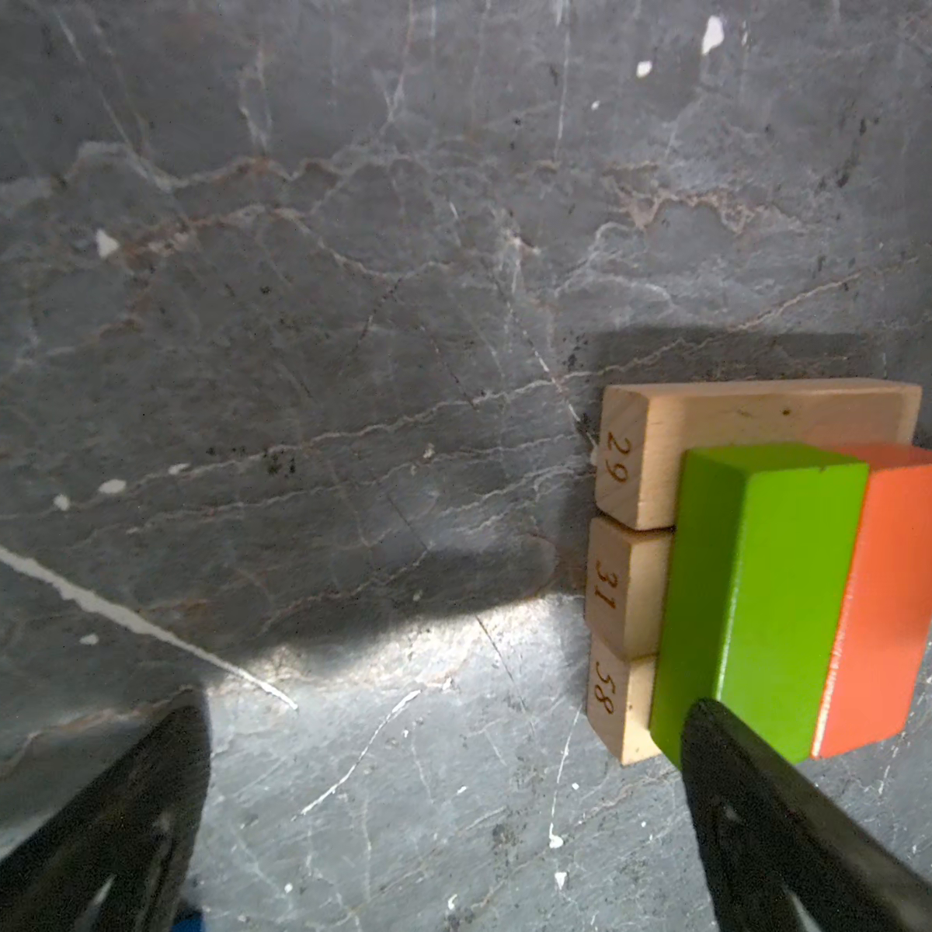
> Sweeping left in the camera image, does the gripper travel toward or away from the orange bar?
Away from.
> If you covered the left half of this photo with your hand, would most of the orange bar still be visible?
Yes.
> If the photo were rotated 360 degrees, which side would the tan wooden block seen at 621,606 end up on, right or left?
Right.
